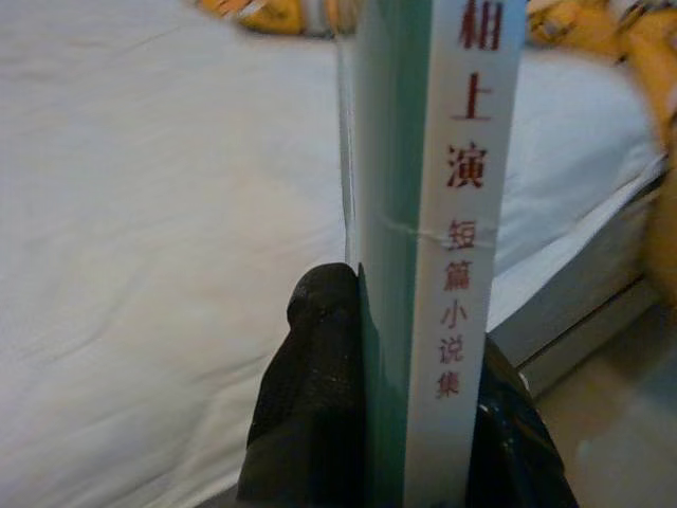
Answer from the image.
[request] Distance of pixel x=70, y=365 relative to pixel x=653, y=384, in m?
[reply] About 0.991 meters.
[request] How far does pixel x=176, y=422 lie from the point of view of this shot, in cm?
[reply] About 31.1 centimeters.
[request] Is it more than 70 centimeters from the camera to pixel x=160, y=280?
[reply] No.
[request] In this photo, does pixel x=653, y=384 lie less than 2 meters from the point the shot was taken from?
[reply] Yes.
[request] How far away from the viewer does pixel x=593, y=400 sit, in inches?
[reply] About 33.0 inches.
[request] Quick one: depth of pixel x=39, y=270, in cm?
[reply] About 36.6 centimeters.
